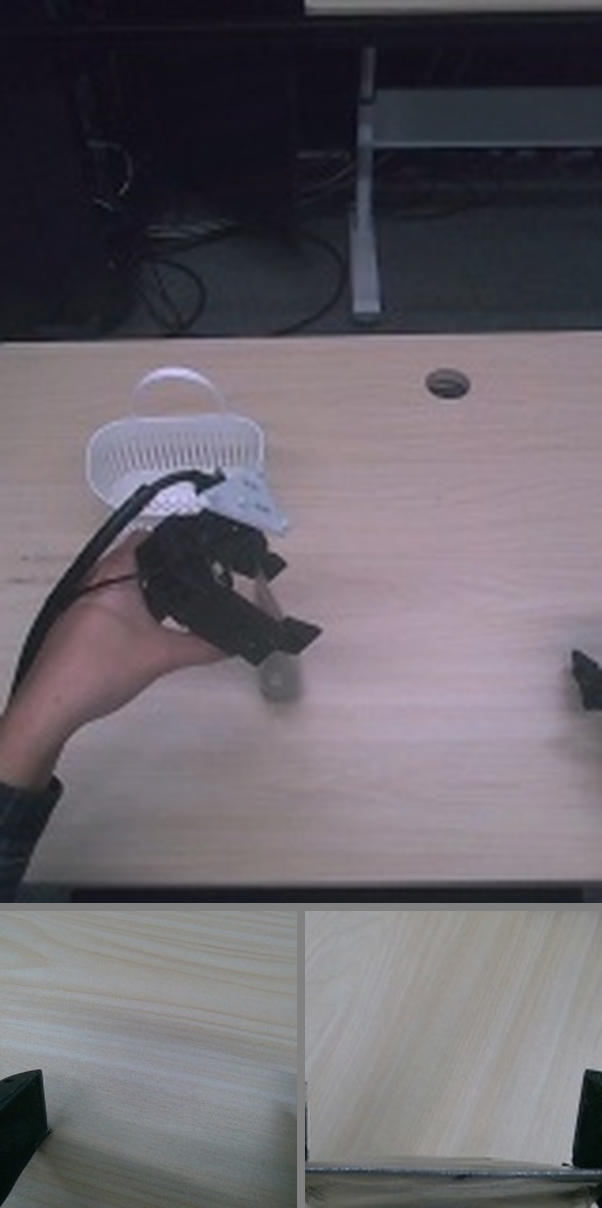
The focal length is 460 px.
Distance of the surface at x=451, y=998 from the lens? -> 273 millimeters
the depth at the surface at x=464, y=985? -> 278 millimeters
Which is farther from the spot the photo was taken from, the surface at x=314, y=1141 or the surface at x=432, y=1006? -> the surface at x=432, y=1006
Find the depth of the surface at x=584, y=977. -> 296 millimeters
how far away is the surface at x=563, y=1040 from the camera in this shot -> 276 millimeters
Along the viewing direction, how far away is the surface at x=497, y=1120? -> 249 millimeters
